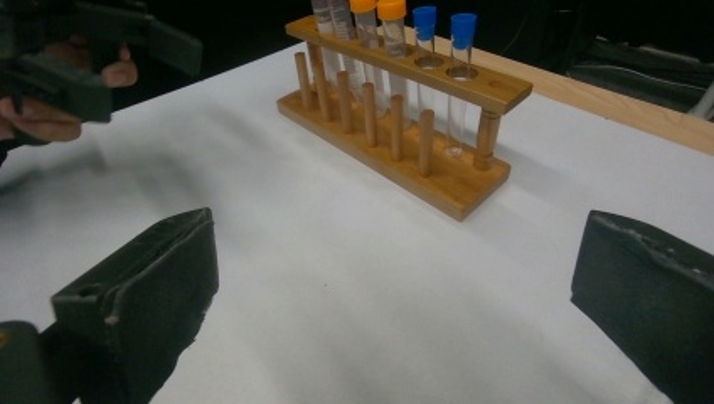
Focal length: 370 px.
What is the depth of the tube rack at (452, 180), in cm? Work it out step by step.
Actual size ≈ 10.3 cm
Edges: (376, 169), (414, 47)
Apparent size = sqrt((414 - 376)^2 + (169 - 47)^2) = 128 px
Distance = focal length * actual size / apparent size = 370 * 10.3 / 128 = 29.8 cm
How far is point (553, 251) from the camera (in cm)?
25.0
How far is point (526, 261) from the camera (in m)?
0.24
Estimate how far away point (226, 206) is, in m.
0.30
